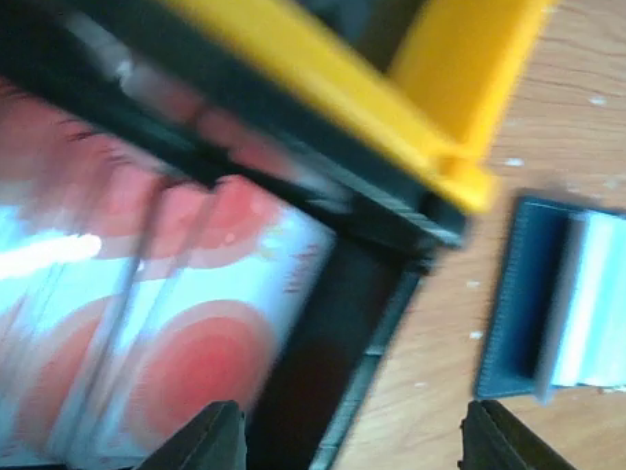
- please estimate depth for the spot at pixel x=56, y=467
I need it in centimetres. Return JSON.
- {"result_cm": 15}
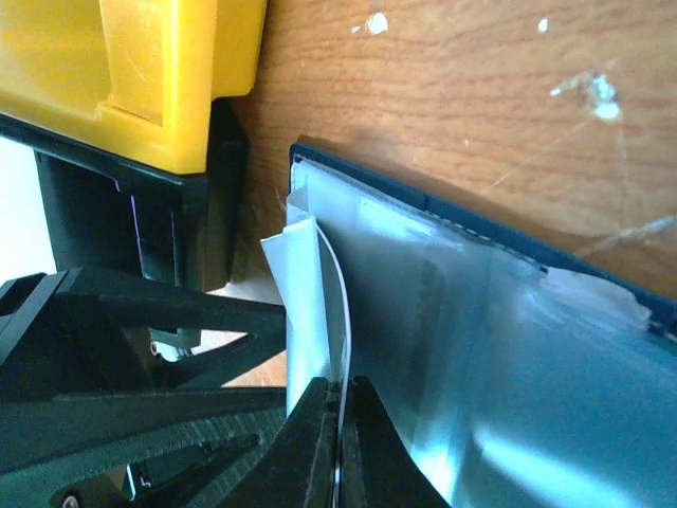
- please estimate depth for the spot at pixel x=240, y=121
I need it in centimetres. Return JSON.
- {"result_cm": 16}
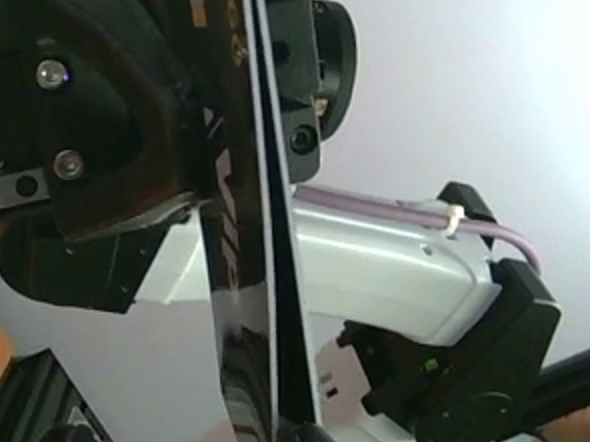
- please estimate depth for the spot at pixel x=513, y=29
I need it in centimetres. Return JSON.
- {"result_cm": 77}
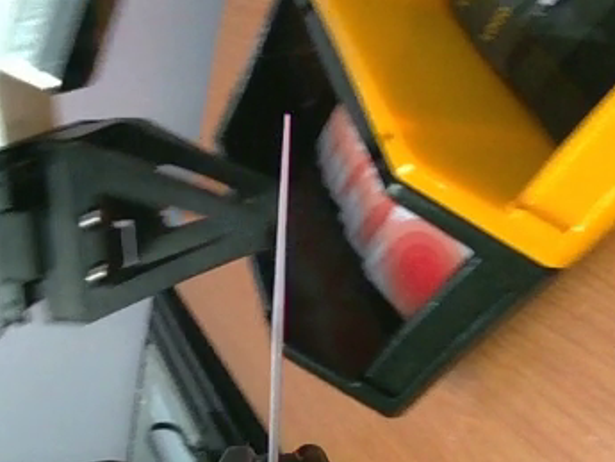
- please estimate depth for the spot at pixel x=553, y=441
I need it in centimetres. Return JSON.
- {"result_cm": 28}
